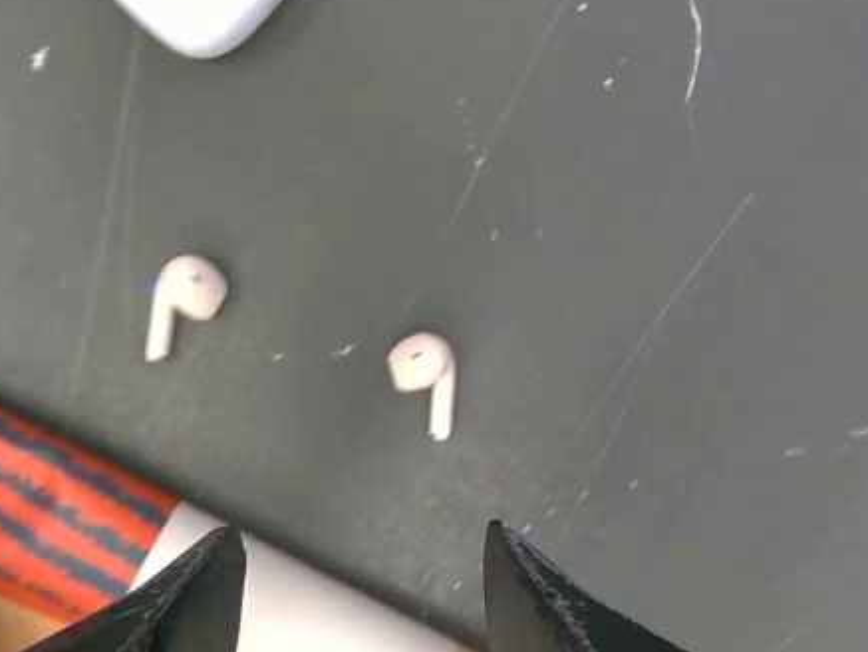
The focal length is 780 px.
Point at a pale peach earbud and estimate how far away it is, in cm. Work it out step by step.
Location: (420, 362)
Edge pixels: (394, 386), (453, 386)
Span in pixels = 453 − 394 = 59 px
Real span ≈ 1.8 cm
Distance = focal length × real span / span in pixels = 780 × 1.8 / 59 = 23.8 cm
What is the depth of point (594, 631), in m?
0.094
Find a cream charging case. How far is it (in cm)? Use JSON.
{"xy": [199, 2], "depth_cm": 18.9}
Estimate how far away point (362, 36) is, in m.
0.212
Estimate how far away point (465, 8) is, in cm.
21.2
